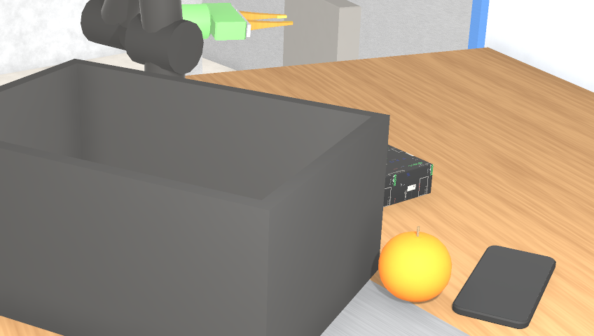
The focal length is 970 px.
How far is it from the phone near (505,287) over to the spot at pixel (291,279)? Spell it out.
twenty-seven centimetres

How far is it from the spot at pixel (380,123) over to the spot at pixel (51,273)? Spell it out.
thirty-three centimetres

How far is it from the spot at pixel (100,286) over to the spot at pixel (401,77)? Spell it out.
ninety-five centimetres

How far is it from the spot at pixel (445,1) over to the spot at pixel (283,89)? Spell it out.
two hundred twenty-seven centimetres

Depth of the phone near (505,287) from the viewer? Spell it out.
ninety-seven centimetres

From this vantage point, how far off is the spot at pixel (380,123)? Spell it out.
ninety-three centimetres

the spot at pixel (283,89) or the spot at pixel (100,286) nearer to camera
the spot at pixel (100,286)

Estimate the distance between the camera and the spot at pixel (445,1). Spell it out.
three hundred seventy-two centimetres

